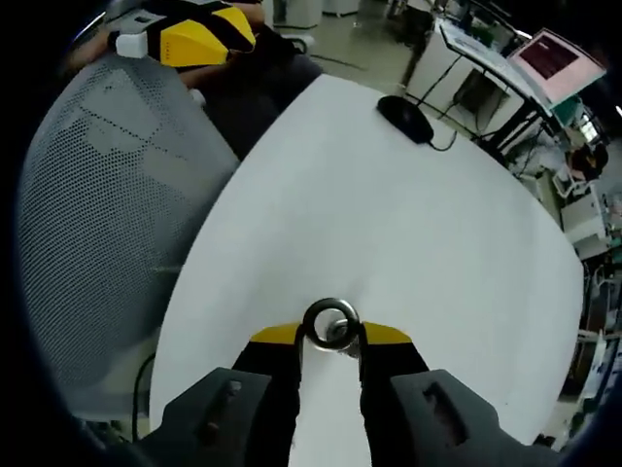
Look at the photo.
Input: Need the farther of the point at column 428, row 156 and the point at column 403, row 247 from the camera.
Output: point at column 428, row 156
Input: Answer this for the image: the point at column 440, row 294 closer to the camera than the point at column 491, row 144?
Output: yes
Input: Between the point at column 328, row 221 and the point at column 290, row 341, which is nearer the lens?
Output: point at column 290, row 341
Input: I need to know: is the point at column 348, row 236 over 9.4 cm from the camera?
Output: yes
